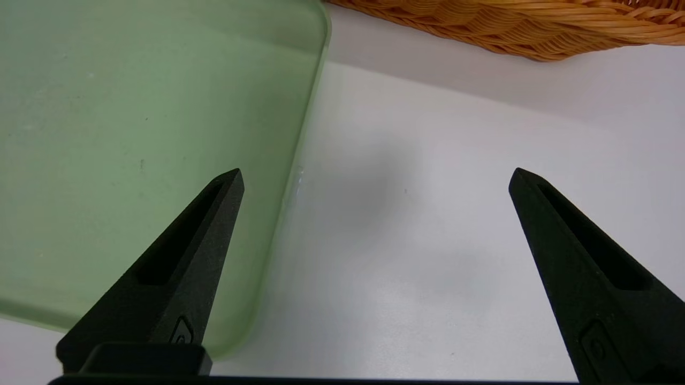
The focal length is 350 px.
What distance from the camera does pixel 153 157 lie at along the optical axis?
9.68 inches

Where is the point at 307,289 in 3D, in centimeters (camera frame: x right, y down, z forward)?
(-2.5, 6.4, 23.5)

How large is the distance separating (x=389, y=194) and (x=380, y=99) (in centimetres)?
7.2

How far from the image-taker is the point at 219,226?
97mm

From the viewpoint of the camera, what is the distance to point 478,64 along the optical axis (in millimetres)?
266

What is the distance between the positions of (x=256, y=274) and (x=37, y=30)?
0.815ft

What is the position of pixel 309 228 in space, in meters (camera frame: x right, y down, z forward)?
(-0.025, 0.023, 0.242)

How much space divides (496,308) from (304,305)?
5.15 inches

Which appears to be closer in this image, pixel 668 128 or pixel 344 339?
pixel 344 339

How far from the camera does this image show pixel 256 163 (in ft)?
0.811

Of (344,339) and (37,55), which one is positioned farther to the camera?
(37,55)

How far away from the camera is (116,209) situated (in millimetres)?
239

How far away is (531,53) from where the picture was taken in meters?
0.254

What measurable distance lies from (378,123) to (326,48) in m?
0.070

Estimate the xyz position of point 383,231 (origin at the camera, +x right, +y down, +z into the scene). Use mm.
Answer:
(27, 26, 243)

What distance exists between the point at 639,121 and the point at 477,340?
20.8 cm

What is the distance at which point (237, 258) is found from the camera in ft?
0.775

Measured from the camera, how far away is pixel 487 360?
0.230 meters

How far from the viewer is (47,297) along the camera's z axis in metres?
0.228

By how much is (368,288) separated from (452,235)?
0.228ft

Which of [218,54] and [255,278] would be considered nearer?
[255,278]
